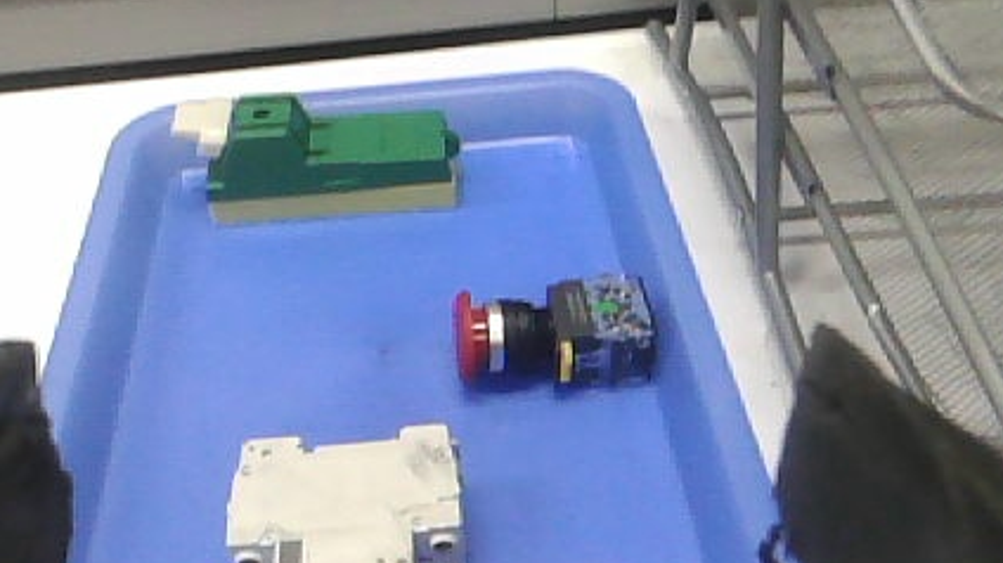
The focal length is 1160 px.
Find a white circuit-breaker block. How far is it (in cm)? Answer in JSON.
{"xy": [351, 526], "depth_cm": 37.3}
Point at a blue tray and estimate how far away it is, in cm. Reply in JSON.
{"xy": [618, 507], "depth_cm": 41.5}
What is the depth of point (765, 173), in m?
0.471
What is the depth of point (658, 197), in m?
0.506
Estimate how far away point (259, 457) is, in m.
0.398
